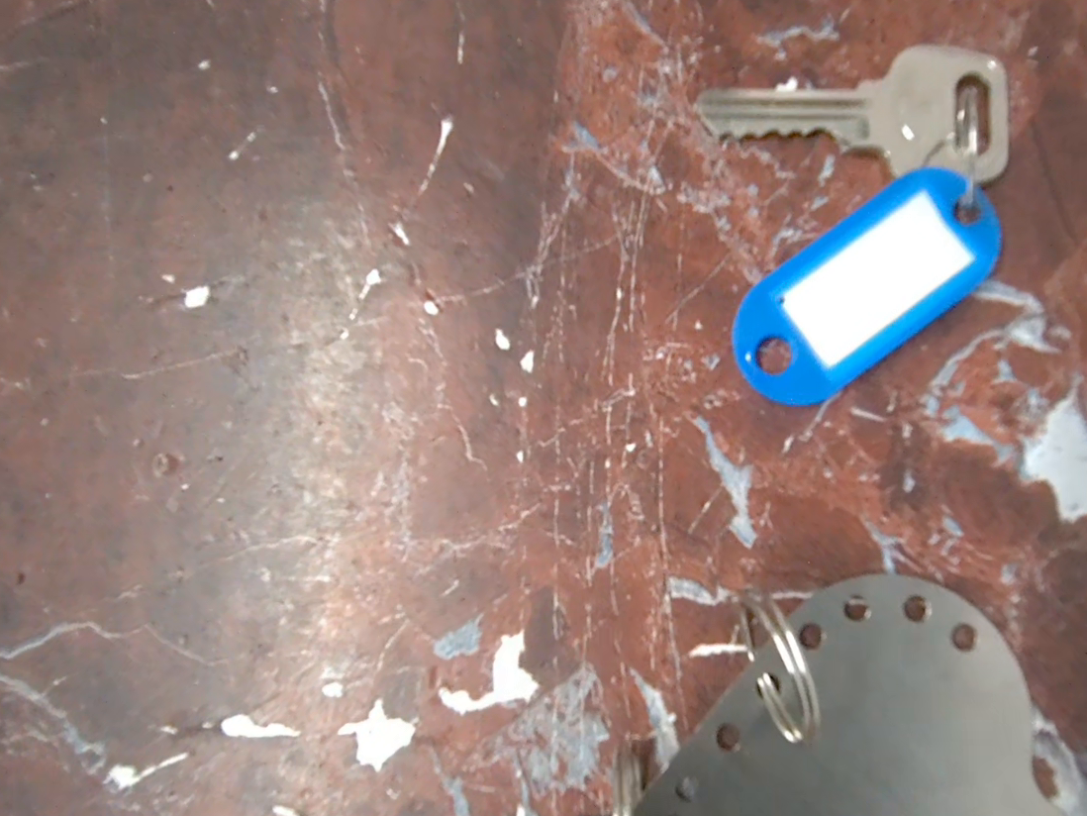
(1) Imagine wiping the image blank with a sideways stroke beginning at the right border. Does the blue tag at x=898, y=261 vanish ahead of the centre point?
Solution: Yes.
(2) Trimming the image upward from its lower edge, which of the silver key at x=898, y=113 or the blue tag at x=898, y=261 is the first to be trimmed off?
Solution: The blue tag.
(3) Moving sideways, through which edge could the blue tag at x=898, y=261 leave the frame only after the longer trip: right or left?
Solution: Left.
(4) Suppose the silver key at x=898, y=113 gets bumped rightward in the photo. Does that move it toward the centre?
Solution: No.
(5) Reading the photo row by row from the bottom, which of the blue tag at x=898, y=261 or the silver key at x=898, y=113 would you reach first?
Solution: The blue tag.
